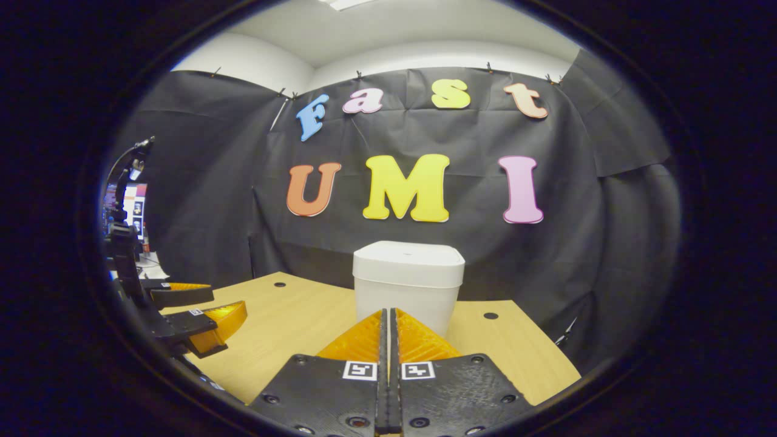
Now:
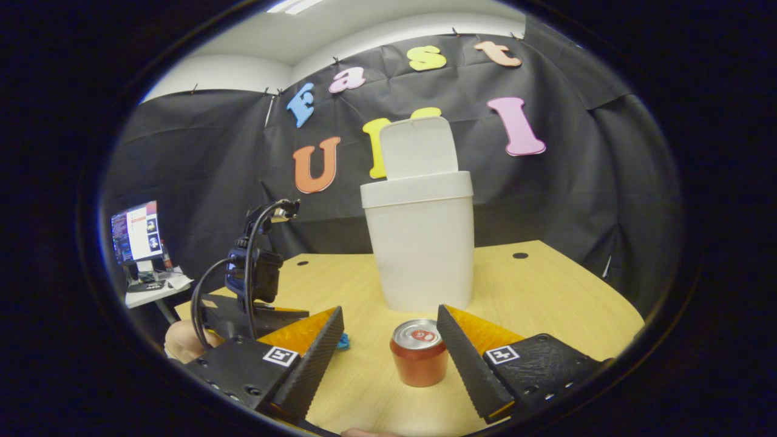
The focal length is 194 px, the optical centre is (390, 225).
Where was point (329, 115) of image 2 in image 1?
[336, 136]
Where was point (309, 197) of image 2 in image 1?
[298, 219]
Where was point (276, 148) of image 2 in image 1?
[275, 157]
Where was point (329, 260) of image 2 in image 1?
[306, 287]
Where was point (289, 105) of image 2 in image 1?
[299, 114]
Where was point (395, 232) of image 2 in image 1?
[380, 305]
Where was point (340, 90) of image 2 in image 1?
[353, 111]
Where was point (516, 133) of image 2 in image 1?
[519, 198]
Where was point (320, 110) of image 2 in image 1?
[328, 128]
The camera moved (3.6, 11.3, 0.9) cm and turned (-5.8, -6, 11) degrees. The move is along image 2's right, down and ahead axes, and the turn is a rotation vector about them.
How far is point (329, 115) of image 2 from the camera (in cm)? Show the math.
In image 1: (336, 136)
Lens distortion: too large to triangulate
Estimated depth ≈ 81.4 cm
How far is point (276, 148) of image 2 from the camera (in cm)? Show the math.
In image 1: (275, 157)
Lens distortion: too large to triangulate
Estimated depth ≈ 93.4 cm
